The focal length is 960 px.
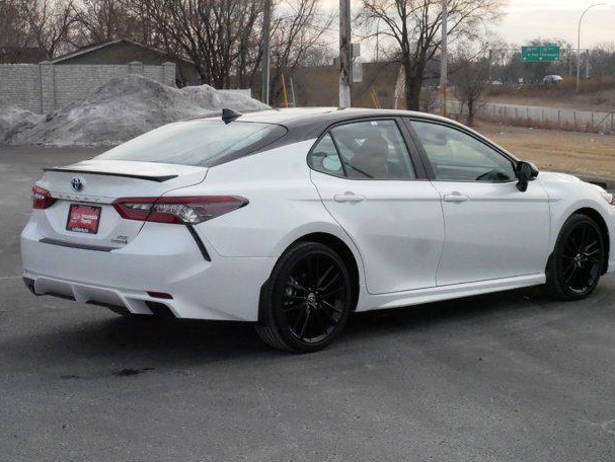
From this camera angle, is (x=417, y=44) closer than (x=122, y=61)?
No

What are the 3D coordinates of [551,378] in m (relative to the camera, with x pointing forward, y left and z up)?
(5.51, -1.40, -0.85)

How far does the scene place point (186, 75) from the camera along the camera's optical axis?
2092 inches

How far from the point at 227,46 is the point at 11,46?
21616 mm

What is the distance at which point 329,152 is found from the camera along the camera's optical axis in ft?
20.4

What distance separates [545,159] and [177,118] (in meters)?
12.8

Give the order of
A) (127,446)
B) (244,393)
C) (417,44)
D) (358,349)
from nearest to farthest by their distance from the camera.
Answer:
(127,446) → (244,393) → (358,349) → (417,44)

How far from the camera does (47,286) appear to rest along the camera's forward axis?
229 inches

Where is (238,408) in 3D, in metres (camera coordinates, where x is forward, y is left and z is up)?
(4.84, 0.35, -0.90)

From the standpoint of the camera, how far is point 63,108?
34.4 metres

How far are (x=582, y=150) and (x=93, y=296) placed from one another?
98.9 ft

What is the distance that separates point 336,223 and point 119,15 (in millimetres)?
56548

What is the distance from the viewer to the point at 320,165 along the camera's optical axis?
6112 mm

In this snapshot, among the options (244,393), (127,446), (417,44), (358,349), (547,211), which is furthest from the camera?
(417,44)

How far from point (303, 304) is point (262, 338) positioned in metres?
0.33

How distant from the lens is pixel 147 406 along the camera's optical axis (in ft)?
15.9

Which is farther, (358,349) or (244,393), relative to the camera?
(358,349)

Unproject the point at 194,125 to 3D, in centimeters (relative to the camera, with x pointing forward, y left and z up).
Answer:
(670, 79, 74)

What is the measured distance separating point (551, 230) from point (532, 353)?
1.61 meters

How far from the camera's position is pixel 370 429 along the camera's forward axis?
4578mm

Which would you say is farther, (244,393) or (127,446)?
(244,393)

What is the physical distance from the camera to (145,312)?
5.44 meters

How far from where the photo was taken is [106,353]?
5943 millimetres
